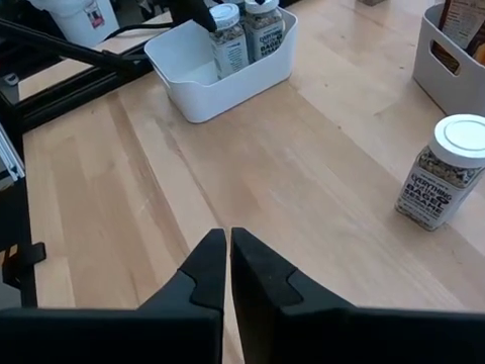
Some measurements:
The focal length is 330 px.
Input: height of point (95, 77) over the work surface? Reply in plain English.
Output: It's 0.020 meters up.
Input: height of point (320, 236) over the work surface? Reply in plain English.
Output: Its height is 0.000 meters.
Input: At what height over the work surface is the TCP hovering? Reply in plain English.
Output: The drop is 0.227 meters.
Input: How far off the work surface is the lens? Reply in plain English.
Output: It's 0.325 meters up.
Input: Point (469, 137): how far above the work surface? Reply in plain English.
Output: It's 0.106 meters up.
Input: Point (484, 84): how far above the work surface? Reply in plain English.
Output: It's 0.063 meters up.
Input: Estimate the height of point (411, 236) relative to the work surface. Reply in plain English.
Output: Its height is 0.000 meters.
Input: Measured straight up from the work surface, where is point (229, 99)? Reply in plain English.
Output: It's 0.016 meters up.
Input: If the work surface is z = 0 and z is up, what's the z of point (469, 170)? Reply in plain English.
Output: It's 0.088 meters up.
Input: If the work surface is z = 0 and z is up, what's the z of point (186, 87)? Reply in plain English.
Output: It's 0.064 meters up.
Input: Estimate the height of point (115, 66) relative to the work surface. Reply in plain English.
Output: Its height is 0.037 meters.
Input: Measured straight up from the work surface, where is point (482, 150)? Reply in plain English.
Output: It's 0.105 meters up.
